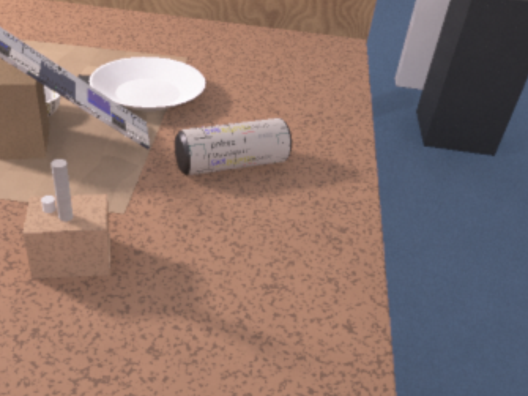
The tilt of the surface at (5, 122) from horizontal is 90 degrees.
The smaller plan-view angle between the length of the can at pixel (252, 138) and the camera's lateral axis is 23 degrees.
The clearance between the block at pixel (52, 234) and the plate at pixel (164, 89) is 24.1 centimeters.
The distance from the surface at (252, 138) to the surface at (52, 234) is 27.0 centimeters.
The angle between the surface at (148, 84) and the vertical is 88 degrees.
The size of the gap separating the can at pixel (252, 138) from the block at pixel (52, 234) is 12.6 centimeters.
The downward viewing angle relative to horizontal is 36 degrees.
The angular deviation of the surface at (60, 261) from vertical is 0 degrees.
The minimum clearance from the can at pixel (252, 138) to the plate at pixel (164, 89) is 9.5 centimeters.
